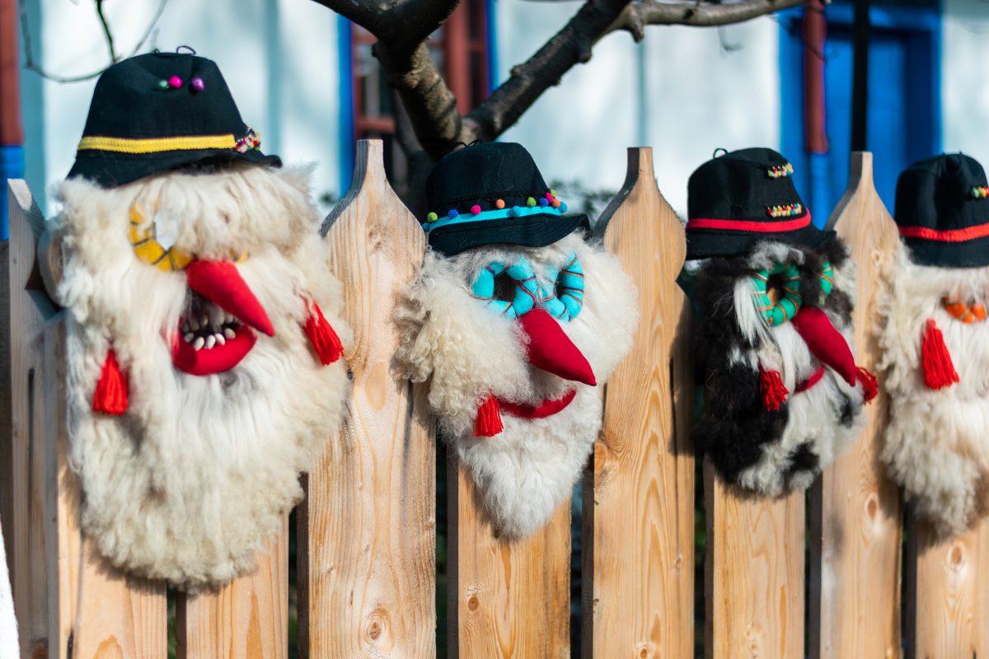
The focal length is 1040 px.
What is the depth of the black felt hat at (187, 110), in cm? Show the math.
Endpoints: (66, 178), (262, 153)
Real span ≈ 29.7 cm
Span in pixels = sqrt((262 - 66)^2 + (178 - 153)^2) = 198 px
Depth = focal length * real span / span in pixels = 1040 * 29.7 / 198 = 156.0 cm
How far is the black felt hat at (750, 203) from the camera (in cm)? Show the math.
Endpoints: (685, 232), (833, 232)
Real span ≈ 31.2 cm
Span in pixels = 833 - 685 = 148 px
Depth = focal length * real span / span in pixels = 1040 * 31.2 / 148 = 219.2 cm
